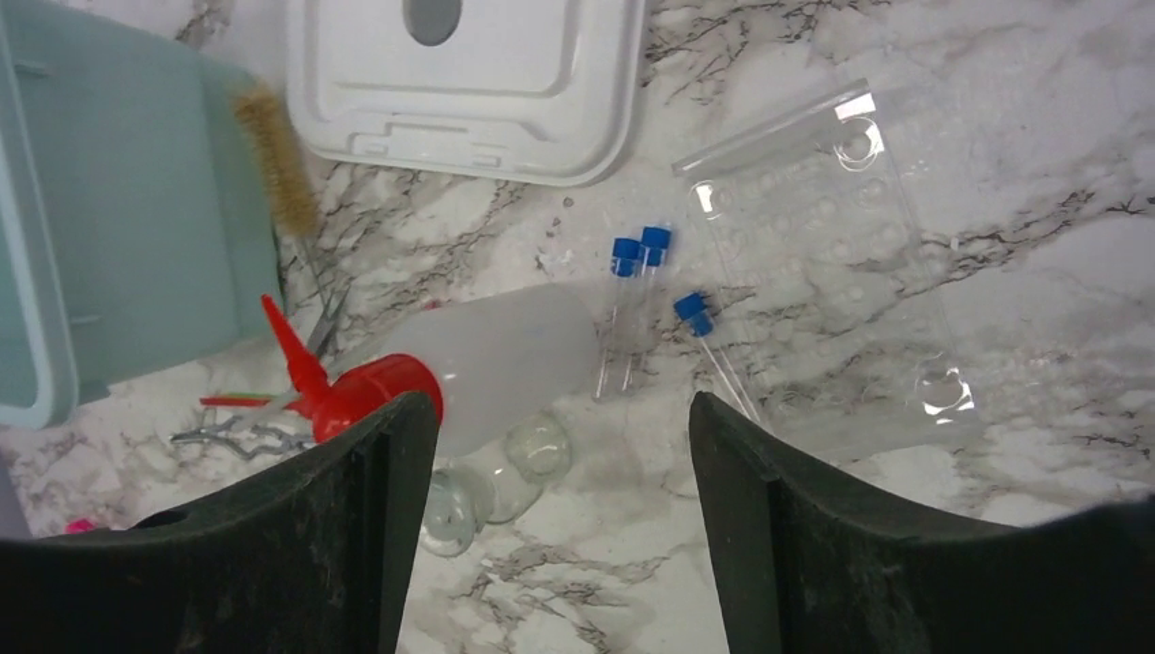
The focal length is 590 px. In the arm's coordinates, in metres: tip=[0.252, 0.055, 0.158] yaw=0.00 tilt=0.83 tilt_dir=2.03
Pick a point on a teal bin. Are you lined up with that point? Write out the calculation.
Teal bin: at (138, 248)
Where the gripper would land if lowered straight down: (702, 329)
Error right in the image ≈ -0.265 m
Error up in the image ≈ 0.040 m
Image right, in the arm's axes = (cos(yaw), sin(yaw)) = (cos(0.00), sin(0.00)) = (1.000, 0.000)
Image up, in the arm's axes = (-sin(yaw), cos(yaw)) = (0.000, 1.000)
Move = error right × image right + error up × image up = -0.265 × (1.000, 0.000) + 0.040 × (0.000, 1.000) = (-0.265, 0.040) m
Goal = tip + move = (0.252, 0.055) + (-0.265, 0.040) = (-0.013, 0.095) m
Length of the move = √((-0.265)² + 0.040²) = 0.268 m
Lined up (within 0.02 m)? 0.268 ≥ 0.02, so no
